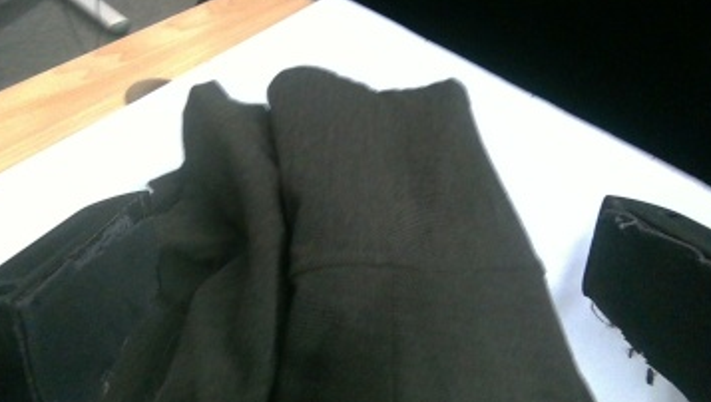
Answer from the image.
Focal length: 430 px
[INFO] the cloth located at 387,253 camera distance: 16 cm
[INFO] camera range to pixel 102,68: 37 cm
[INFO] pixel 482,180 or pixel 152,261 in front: pixel 152,261
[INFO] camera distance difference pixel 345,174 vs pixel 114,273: 11 cm
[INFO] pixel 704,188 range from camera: 43 cm
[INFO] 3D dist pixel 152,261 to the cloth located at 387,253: 10 cm
